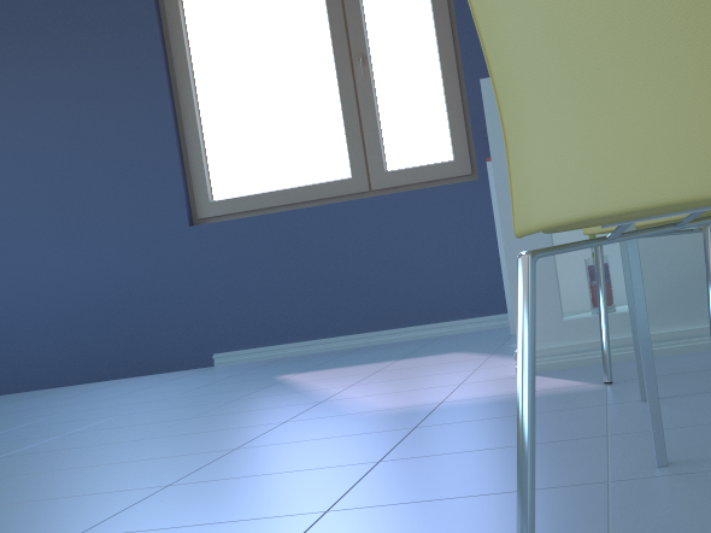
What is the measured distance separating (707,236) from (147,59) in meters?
3.94

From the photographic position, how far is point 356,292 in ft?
17.2

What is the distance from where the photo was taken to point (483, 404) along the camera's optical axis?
2.35 m

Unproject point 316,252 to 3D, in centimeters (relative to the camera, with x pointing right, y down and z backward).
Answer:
(-19, -7, -528)

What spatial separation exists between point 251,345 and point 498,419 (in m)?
3.36

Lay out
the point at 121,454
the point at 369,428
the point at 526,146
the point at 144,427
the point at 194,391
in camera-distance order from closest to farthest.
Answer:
the point at 526,146, the point at 369,428, the point at 121,454, the point at 144,427, the point at 194,391

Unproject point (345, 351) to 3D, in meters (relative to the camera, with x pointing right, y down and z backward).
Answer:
(-0.05, 0.40, -5.03)

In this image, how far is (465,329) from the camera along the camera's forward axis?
5.10 m

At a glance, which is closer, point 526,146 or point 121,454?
point 526,146

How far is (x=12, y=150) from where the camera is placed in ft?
18.5

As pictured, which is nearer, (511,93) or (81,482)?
(511,93)

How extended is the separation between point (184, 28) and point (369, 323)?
5.73 feet

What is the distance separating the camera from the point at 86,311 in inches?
219

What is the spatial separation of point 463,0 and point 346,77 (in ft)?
2.19

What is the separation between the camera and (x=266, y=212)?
5.40 metres

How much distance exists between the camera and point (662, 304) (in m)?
2.79

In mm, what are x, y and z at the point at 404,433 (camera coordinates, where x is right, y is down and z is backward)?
(97, 331, -2099)

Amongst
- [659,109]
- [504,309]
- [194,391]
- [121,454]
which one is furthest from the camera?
[504,309]

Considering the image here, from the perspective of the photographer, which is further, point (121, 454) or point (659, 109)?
point (121, 454)

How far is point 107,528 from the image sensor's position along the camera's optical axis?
5.22ft

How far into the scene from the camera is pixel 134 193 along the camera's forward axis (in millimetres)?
5489

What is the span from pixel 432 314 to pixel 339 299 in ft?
1.53

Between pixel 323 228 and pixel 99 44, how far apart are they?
148cm
